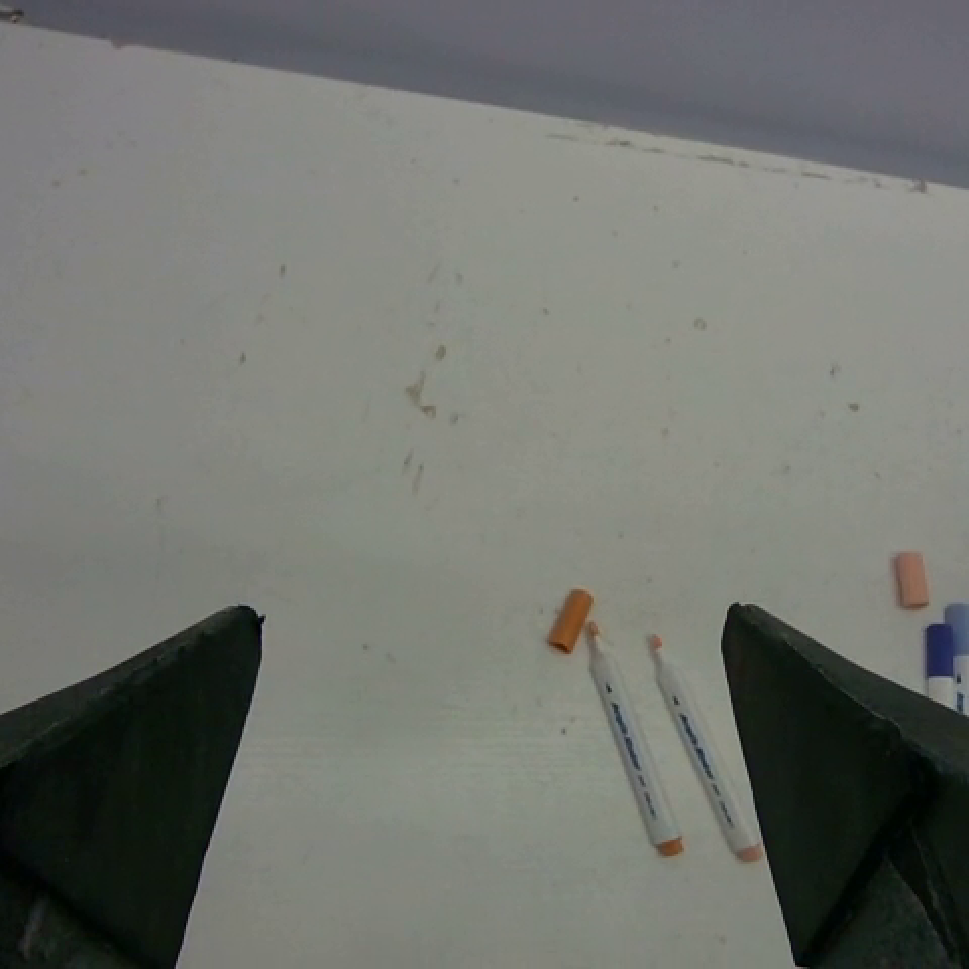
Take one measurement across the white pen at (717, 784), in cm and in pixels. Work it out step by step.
Physical size ≈ 10.8 cm
Edges: (652, 648), (754, 861)
Size in the image = √((754 − 652)² + (861 − 648)²) = 236 px
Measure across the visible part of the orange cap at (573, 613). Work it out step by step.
Physical size ≈ 3.1 cm
Edges: (559, 647), (584, 590)
Size in the image = √((584 − 559)² + (647 − 590)²) = 62 px
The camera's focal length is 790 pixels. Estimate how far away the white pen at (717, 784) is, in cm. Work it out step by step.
Depth = focal length × physical size / size in the image = 790 × 10.8 / 236 = 36.2 cm
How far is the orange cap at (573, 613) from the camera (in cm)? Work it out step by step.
Depth = focal length × physical size / size in the image = 790 × 3.1 / 62 = 39.5 cm
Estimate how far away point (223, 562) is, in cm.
37.6
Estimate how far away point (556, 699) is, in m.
0.379
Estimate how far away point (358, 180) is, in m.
0.486
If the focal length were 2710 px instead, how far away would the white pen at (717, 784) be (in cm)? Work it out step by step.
Depth = focal length × physical size / size in the image = 2710 × 10.8 / 236 = 124.0 cm
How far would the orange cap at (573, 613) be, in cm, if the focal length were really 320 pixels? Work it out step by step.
Depth = focal length × physical size / size in the image = 320 × 3.1 / 62 = 16.0 cm
